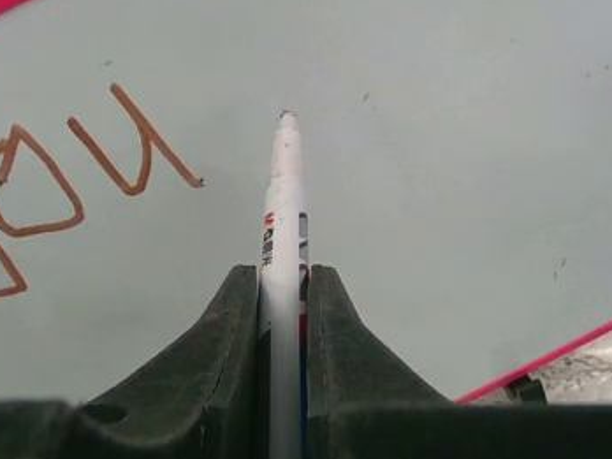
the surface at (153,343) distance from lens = 28.0 cm.
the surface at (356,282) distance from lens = 29.4 cm.
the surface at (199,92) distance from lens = 22.8 cm.
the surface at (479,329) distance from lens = 33.3 cm.
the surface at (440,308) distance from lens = 31.7 cm.
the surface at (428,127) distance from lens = 26.1 cm.
